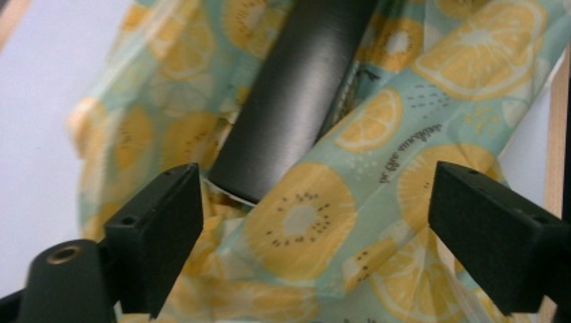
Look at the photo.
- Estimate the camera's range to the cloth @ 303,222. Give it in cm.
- About 12.8 cm from the camera.
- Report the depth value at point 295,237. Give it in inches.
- Roughly 5.0 in.
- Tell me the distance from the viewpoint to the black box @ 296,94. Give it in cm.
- Close to 16.1 cm.
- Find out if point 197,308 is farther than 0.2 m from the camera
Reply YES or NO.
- NO
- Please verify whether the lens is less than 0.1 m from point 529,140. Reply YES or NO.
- NO
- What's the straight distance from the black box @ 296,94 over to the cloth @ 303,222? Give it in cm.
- ~7.2 cm
